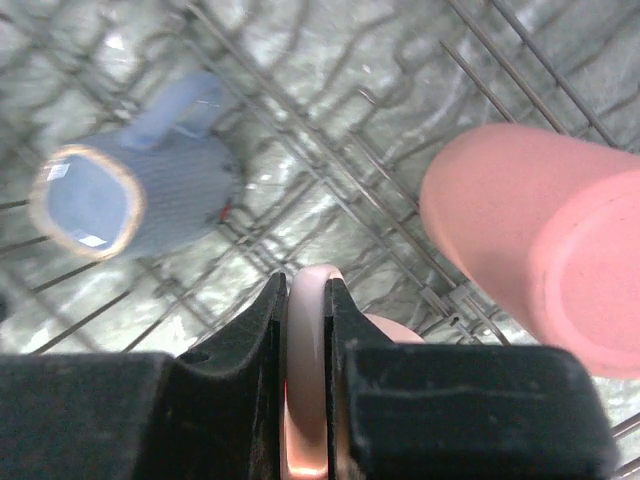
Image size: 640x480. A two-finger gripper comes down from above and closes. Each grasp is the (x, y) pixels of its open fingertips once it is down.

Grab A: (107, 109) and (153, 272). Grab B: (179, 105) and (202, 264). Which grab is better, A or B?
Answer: A

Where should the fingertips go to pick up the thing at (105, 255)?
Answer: [[117, 105], [136, 261]]

